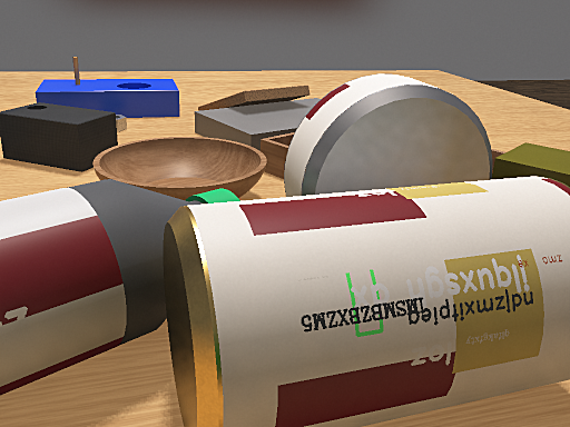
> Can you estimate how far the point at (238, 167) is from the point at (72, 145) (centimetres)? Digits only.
11.1
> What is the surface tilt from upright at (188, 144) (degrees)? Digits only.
23
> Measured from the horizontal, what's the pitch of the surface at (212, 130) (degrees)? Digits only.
90
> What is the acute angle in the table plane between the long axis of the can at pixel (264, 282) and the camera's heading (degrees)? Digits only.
71
